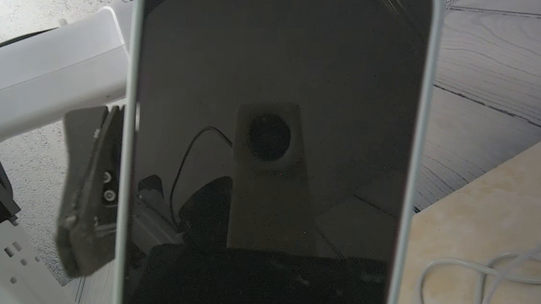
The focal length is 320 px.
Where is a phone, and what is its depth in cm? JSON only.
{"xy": [282, 55], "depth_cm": 6.9}
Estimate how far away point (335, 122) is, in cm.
7.0
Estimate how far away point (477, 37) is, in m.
0.482
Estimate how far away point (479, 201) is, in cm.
43.0
